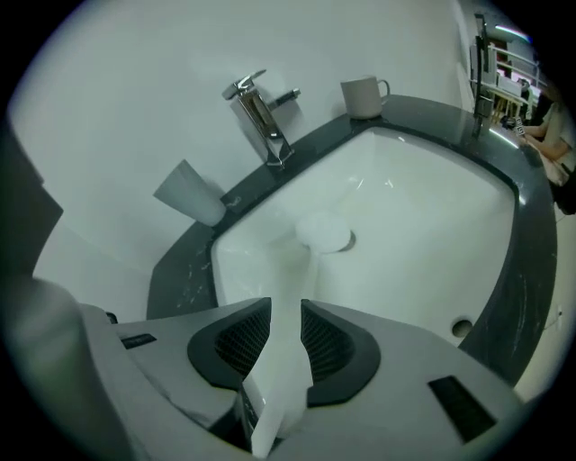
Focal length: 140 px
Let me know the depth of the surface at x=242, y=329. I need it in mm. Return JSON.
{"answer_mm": 65}

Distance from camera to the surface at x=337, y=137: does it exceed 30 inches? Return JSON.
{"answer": false}

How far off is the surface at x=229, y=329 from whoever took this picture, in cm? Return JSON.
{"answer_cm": 5.5}

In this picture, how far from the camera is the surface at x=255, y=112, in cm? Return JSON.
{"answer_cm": 23.1}

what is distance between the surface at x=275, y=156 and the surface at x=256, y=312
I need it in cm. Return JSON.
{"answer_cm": 32.7}

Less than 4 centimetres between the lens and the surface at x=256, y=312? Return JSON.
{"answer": false}

